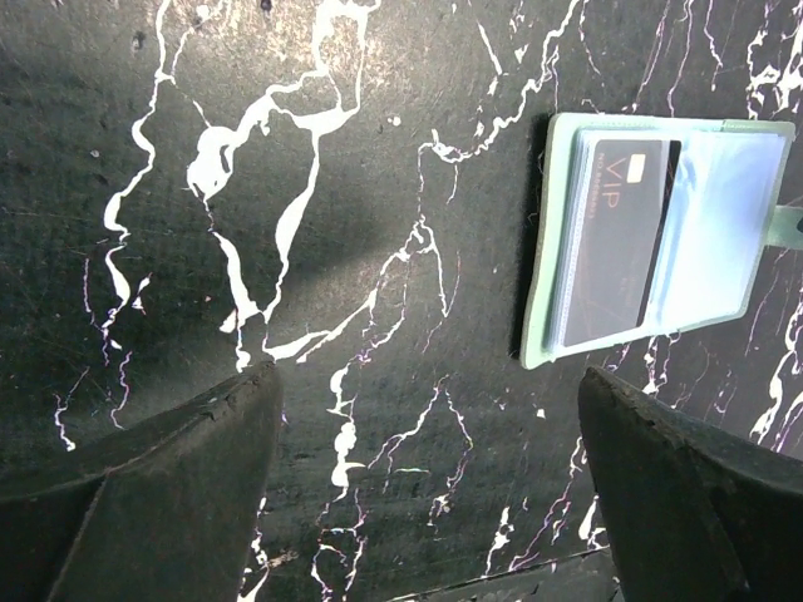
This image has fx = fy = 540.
how much do we shift the wrist sideways to center the fingers on the dark VIP card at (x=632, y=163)
Roughly is fine. Don't use digits.
Eight centimetres right

Tell me the along-axis distance from the gripper's tips to the dark VIP card. Roughly is fine. Don't use digits.
Ten centimetres

